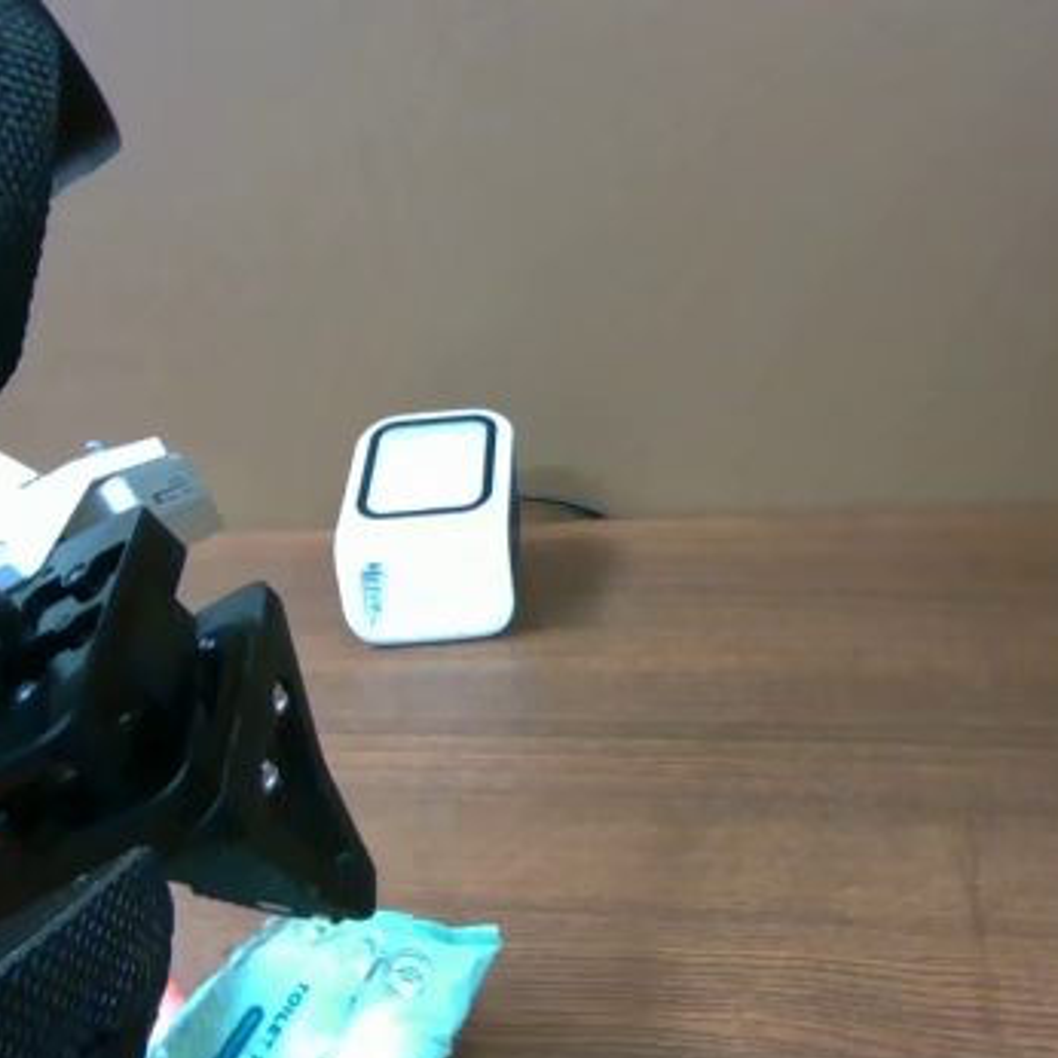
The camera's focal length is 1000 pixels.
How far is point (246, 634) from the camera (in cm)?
19.4
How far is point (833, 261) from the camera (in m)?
0.561
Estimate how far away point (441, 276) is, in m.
0.587
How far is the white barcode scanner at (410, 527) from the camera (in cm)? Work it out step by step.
True size: about 9.2 cm
Opposite edges: (337, 527), (515, 527)
Size in pixels = 515 - 337 = 178 px
Distance from the camera = focal length * true size / size in pixels = 1000 * 9.2 / 178 = 51.7 cm
